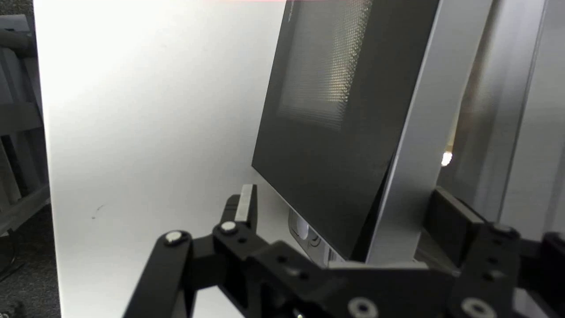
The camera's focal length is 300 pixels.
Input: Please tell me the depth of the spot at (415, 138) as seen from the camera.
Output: 13.5 centimeters
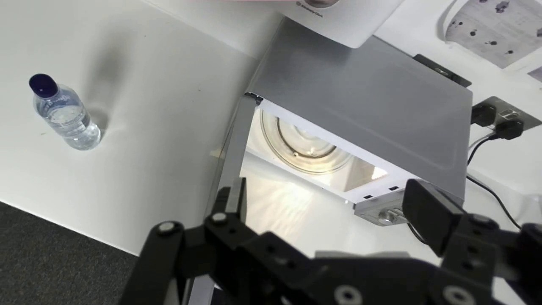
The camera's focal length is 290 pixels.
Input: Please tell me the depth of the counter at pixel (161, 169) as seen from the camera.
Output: 64.1 centimeters
